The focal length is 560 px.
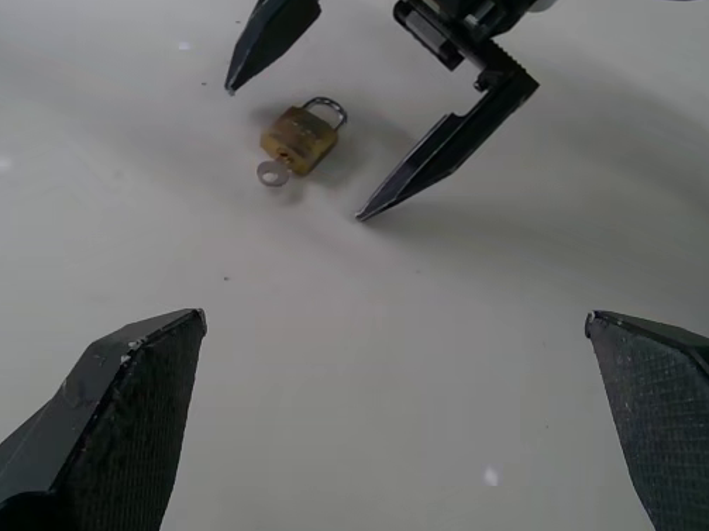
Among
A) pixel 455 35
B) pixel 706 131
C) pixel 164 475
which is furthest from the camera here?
pixel 706 131

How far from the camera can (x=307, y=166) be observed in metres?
0.221

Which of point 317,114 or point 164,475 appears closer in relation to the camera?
point 164,475

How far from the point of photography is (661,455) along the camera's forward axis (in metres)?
0.078

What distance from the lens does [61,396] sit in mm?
66

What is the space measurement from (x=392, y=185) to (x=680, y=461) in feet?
0.497

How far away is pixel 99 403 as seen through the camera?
6.4cm

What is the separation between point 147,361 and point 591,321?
0.078 meters

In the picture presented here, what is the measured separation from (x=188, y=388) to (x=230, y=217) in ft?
0.389

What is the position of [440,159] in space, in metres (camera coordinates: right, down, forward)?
(0.031, -0.038, 0.204)

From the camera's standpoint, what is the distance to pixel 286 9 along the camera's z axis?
8.38 inches

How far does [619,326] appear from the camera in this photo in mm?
92

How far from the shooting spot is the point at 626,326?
9.0 centimetres

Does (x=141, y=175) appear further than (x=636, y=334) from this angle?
Yes

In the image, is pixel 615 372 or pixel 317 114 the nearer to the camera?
pixel 615 372

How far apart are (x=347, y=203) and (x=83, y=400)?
166mm

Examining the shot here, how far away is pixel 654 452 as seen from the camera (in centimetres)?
8.0

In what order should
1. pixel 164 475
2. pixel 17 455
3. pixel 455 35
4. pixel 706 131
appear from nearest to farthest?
1. pixel 17 455
2. pixel 164 475
3. pixel 455 35
4. pixel 706 131

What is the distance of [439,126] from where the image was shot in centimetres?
21.0

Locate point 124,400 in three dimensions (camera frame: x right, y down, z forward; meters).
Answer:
(-0.028, 0.017, 0.067)

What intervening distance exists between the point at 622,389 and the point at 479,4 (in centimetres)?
14.9

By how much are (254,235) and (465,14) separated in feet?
0.351

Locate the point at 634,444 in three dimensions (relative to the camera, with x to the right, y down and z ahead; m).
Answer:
(0.044, 0.028, 0.087)
